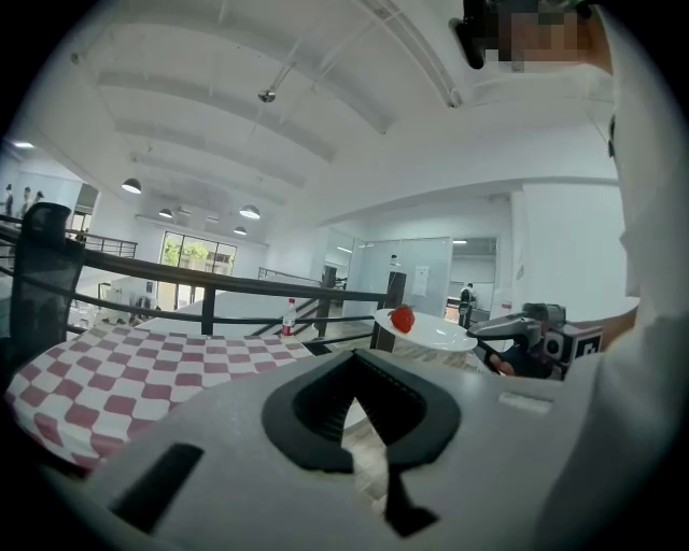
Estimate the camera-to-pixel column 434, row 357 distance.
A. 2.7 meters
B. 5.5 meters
A
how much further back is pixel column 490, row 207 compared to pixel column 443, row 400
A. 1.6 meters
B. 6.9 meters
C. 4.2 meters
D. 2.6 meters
D
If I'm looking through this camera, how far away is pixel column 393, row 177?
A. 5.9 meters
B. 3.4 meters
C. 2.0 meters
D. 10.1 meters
C
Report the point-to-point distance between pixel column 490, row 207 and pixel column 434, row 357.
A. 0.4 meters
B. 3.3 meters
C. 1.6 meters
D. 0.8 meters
B
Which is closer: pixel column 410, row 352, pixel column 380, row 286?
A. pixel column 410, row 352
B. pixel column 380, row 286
A
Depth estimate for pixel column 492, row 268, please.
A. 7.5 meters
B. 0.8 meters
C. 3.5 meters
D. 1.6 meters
C
